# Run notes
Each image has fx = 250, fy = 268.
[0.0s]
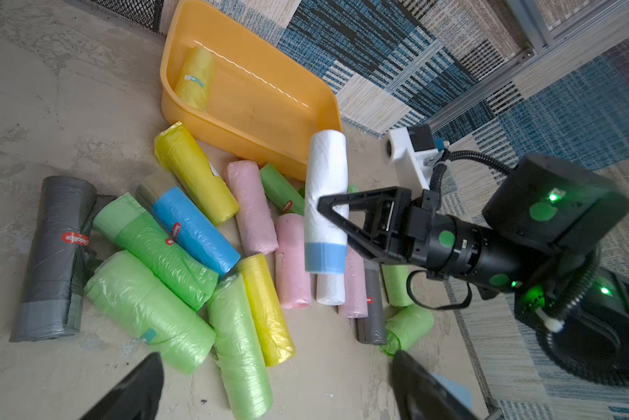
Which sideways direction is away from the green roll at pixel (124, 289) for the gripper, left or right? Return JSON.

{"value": "right"}

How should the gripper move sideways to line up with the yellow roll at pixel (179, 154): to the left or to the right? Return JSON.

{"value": "left"}

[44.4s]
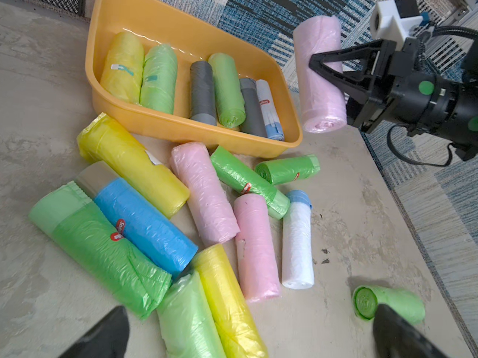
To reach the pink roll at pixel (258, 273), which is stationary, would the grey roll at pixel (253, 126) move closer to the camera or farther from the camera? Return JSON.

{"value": "closer"}

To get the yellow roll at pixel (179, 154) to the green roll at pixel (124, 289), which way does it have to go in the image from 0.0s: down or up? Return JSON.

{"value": "down"}

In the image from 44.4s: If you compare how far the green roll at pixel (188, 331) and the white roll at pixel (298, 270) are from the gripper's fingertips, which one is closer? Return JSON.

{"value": "green roll"}

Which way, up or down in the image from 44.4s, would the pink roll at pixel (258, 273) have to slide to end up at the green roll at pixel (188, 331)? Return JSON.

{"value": "down"}

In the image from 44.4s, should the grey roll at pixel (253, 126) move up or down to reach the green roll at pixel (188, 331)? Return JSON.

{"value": "down"}

